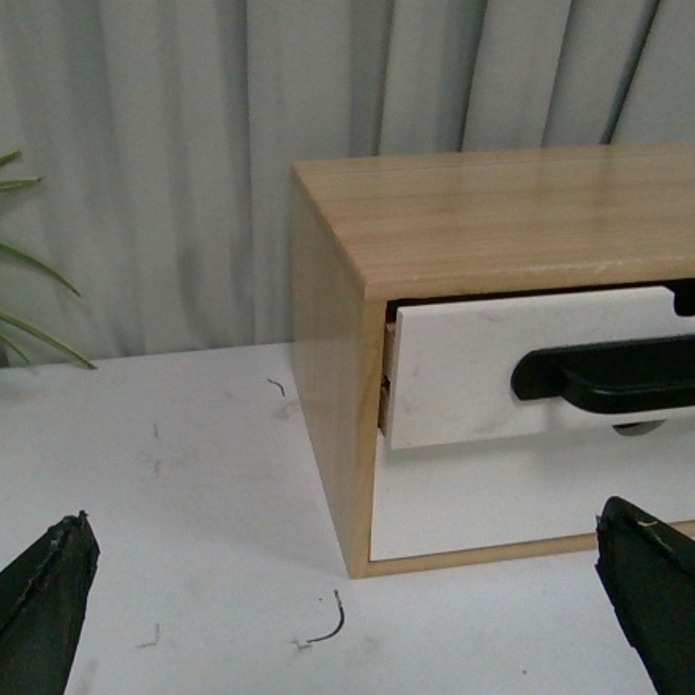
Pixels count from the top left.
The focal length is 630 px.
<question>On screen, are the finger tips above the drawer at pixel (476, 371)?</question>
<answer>No</answer>
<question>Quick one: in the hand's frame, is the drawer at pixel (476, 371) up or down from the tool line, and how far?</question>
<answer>8.5 cm down</answer>
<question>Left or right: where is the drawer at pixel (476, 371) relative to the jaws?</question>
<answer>Right</answer>
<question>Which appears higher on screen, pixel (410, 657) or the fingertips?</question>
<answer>The fingertips</answer>
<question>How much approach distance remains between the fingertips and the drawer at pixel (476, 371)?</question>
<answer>19.1 cm</answer>
